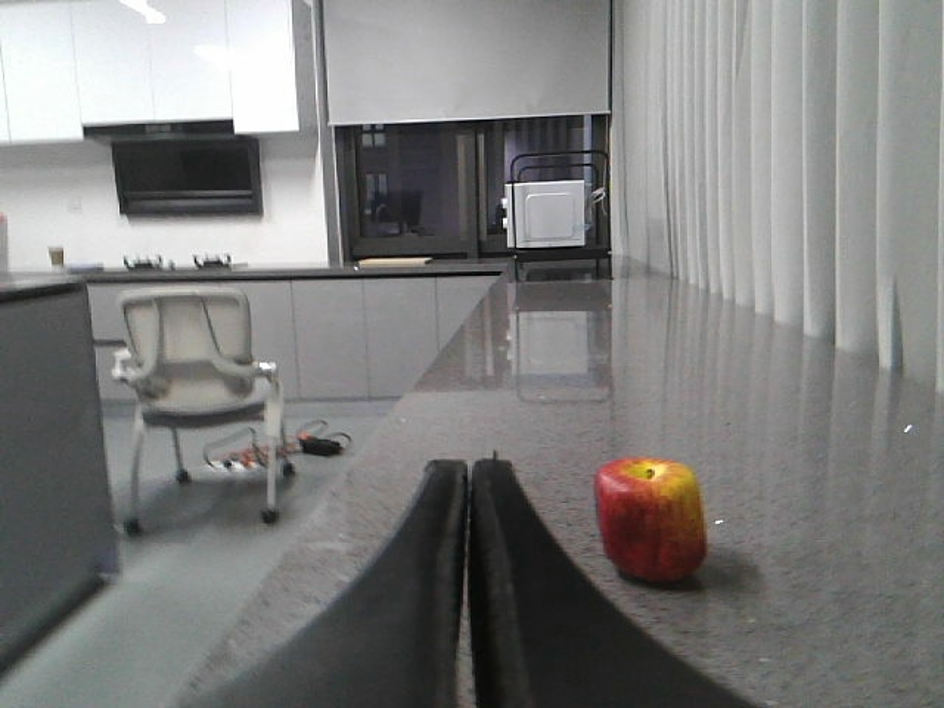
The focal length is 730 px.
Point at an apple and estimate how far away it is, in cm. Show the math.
Location: (649, 518)
Edge pixels: (646, 457), (656, 582)
Size in the image = sqrt((656 - 646)^2 + (582 - 457)^2) = 125 px
True size: about 7.5 cm
Depth = focal length * true size / size in the image = 730 * 7.5 / 125 = 43.8 cm
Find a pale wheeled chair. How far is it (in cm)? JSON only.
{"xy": [192, 360], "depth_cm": 259.6}
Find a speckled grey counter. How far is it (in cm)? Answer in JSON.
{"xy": [826, 487], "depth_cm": 57.8}
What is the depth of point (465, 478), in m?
0.11
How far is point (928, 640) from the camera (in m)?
0.36
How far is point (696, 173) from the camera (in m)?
2.14
